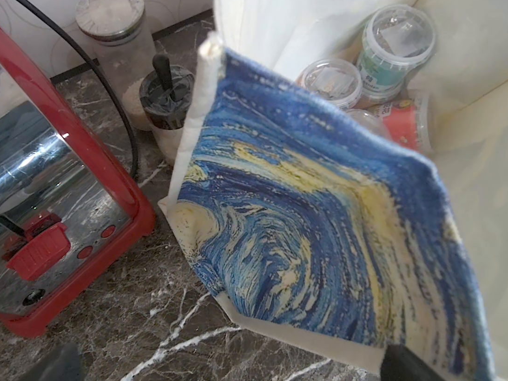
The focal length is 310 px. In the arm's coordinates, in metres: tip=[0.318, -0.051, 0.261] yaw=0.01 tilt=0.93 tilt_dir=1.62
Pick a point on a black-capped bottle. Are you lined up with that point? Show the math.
Black-capped bottle: at (168, 92)
Spot straight below the gripper: (244, 350)
Gap right in the picture ≈ -0.067 m
Gap up in the picture ≈ 0.211 m
Picture right, in the arm's axes = (cos(yaw), sin(yaw)) = (cos(0.01), sin(0.01)) = (1.000, 0.010)
Picture up, in the arm's axes = (-sin(yaw), cos(yaw)) = (-0.010, 1.000)
Move = gap right * picture right + gap up * picture up = -0.067 * (1.000, 0.010) + 0.211 * (-0.010, 1.000) = (-0.069, 0.210) m
Target = tip + move = (0.318, -0.051) + (-0.069, 0.210) = (0.249, 0.159) m
Distance to move = sqrt((-0.069)^2 + 0.210^2) = 0.221 m
Lined up (within 0.02 m)? 0.221 >= 0.02, so no
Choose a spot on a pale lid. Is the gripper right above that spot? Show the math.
Pale lid: at (110, 11)
Spot straight below the gripper: (244, 350)
Gap right in the picture ≈ -0.123 m
Gap up in the picture ≈ 0.282 m
Picture right, in the arm's axes = (cos(yaw), sin(yaw)) = (cos(0.01), sin(0.01)) = (1.000, 0.010)
Picture up, in the arm's axes = (-sin(yaw), cos(yaw)) = (-0.010, 1.000)
Move = gap right * picture right + gap up * picture up = -0.123 * (1.000, 0.010) + 0.282 * (-0.010, 1.000) = (-0.126, 0.281) m
Target = tip + move = (0.318, -0.051) + (-0.126, 0.281) = (0.192, 0.230) m
Distance to move = sqrt((-0.126)^2 + 0.281^2) = 0.308 m
Lined up (within 0.02 m)? 0.308 >= 0.02, so no
